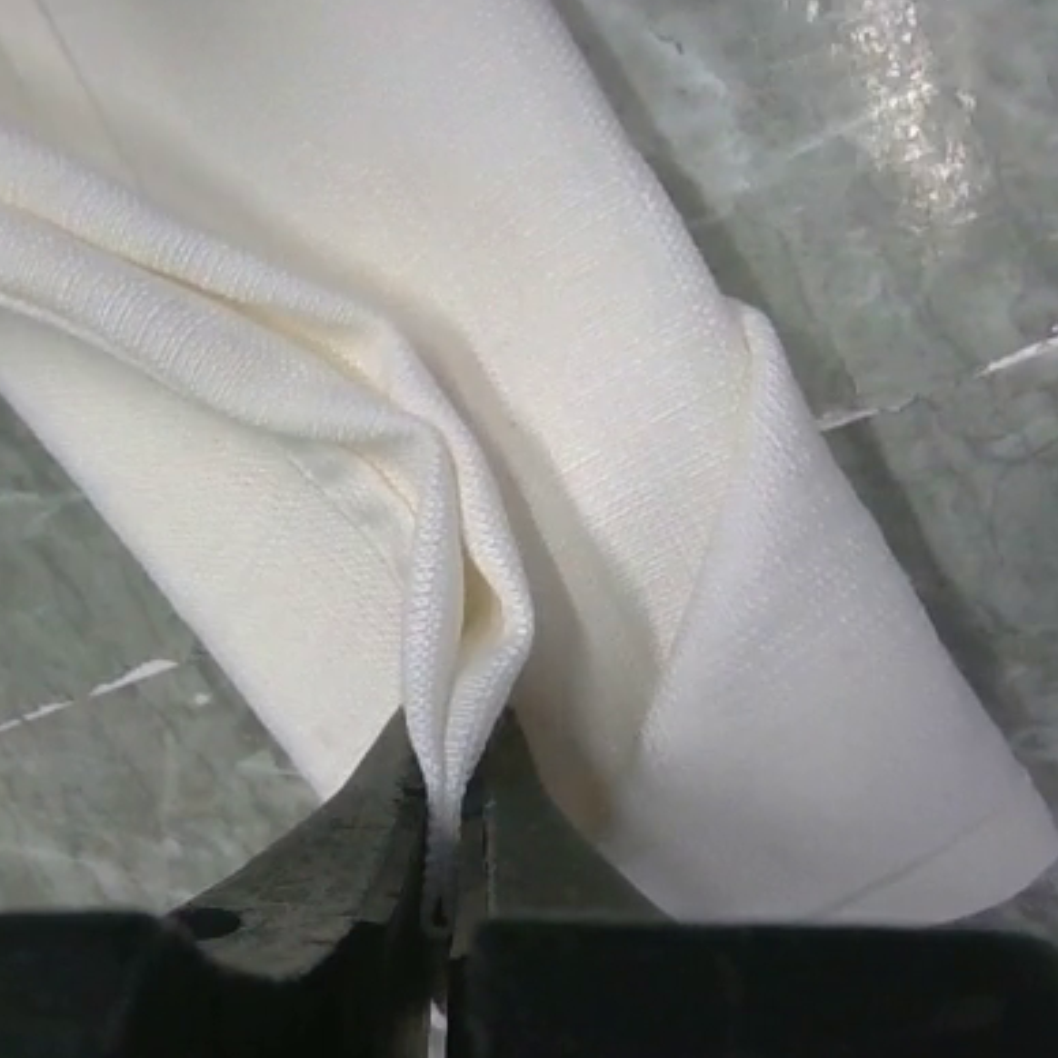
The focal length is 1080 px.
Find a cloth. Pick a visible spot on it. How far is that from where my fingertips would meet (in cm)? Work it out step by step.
Where the fingertips would meet: at (456, 727), depth ≈ 14.9 cm
Cloth: at (301, 238), depth ≈ 15.4 cm
Forward = object depth - fingertip depth = 15.4 - 14.9 = 0.5 cm
Right of the fingertips ≈ -2.3 cm
Down from the fingertips ≈ -7.0 cm
Total distance = √(forward² + right² + down²) = √(0.5² + (-2.3)² + (-7.0)²) = 7.4 cm
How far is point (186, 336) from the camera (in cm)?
14.6
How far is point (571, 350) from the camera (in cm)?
14.2
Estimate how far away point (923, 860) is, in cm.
13.5
